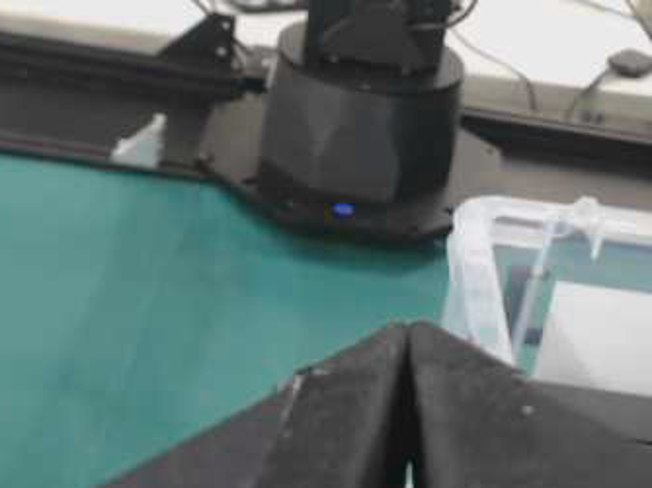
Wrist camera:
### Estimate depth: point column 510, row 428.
Roughly 11.2 centimetres.

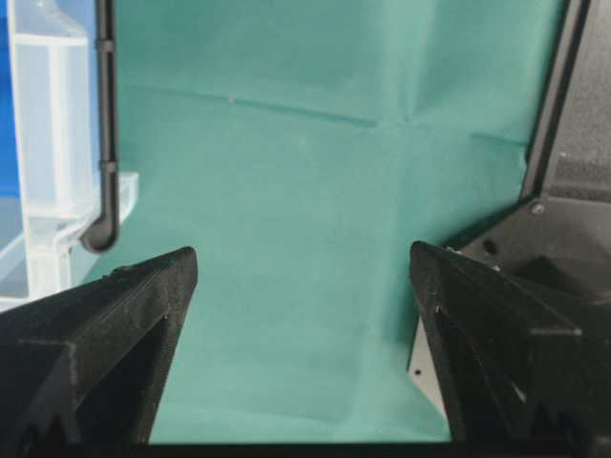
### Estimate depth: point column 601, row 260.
Roughly 39.1 centimetres.

